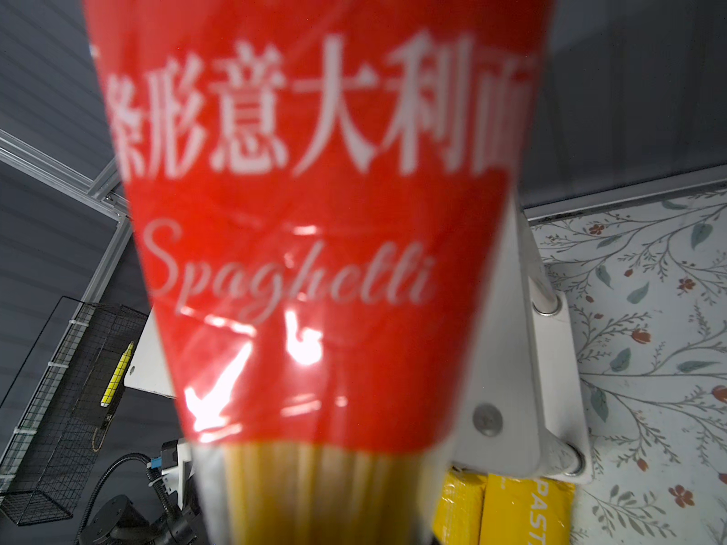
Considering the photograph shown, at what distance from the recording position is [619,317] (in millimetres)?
433

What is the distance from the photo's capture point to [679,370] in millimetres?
390

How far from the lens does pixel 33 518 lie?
524 millimetres

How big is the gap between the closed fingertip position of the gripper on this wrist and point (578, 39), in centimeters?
42.7

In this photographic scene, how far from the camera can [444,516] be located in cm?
42.2

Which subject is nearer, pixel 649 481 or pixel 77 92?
pixel 649 481

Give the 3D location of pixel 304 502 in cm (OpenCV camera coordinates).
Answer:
(-1.3, 4.4, 6.3)

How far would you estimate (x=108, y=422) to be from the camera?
0.554 meters

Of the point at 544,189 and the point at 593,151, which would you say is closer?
the point at 593,151

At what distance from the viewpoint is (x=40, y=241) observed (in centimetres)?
58.8

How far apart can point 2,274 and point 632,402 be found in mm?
1069

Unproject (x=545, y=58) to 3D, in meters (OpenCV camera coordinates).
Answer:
(0.191, -0.215, 0.353)

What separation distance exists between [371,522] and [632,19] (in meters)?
0.447

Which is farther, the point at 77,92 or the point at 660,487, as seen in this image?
the point at 77,92

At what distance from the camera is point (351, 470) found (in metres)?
0.073

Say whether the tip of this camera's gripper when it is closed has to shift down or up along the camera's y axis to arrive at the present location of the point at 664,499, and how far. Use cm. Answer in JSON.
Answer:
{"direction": "down", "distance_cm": 16.5}

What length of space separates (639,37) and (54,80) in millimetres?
768

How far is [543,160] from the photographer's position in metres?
0.475

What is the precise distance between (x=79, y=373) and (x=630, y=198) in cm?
107.3

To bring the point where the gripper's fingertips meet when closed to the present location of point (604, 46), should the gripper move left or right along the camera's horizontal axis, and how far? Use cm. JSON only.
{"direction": "right", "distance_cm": 25.3}

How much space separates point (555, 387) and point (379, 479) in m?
0.380

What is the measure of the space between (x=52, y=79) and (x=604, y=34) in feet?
2.418

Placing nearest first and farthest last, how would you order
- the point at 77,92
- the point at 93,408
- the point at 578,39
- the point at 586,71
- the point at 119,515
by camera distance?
the point at 578,39 → the point at 586,71 → the point at 119,515 → the point at 77,92 → the point at 93,408

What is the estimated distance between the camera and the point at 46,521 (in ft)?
1.724

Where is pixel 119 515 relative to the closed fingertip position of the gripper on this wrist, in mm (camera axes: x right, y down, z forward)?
(-339, 282, 307)

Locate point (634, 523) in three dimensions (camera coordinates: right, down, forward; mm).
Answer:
(273, 240, 363)

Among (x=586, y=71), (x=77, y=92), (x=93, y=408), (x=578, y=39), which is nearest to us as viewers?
(x=578, y=39)
